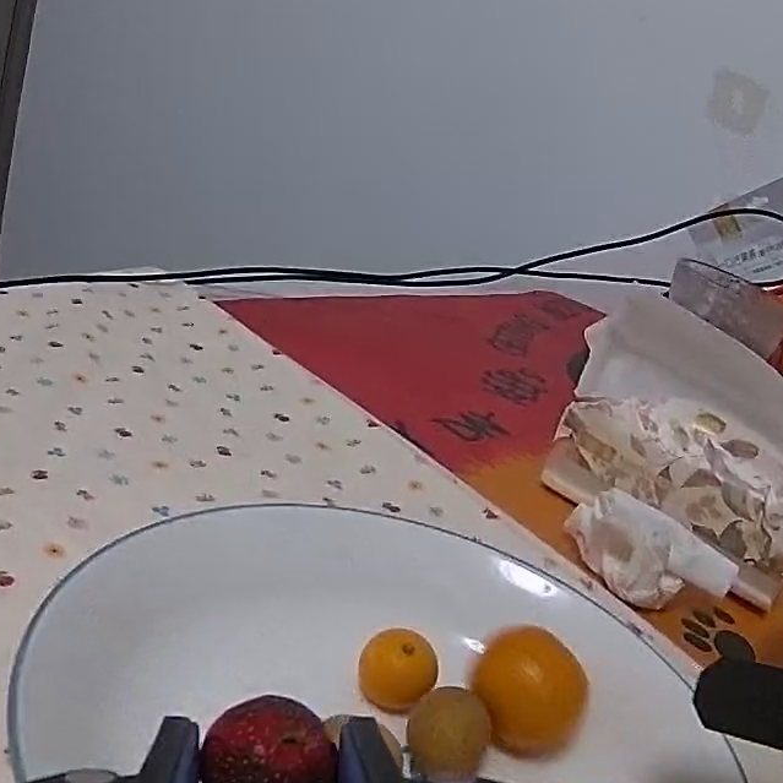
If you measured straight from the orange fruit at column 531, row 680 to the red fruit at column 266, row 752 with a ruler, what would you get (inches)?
Around 5.6 in.

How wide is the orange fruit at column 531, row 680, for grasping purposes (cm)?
Around 3.1 cm across.

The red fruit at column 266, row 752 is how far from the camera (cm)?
It's 14.0 cm away.

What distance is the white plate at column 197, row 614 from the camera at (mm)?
Roughly 274 mm from the viewpoint.

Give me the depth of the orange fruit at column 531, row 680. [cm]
Its depth is about 25.9 cm.

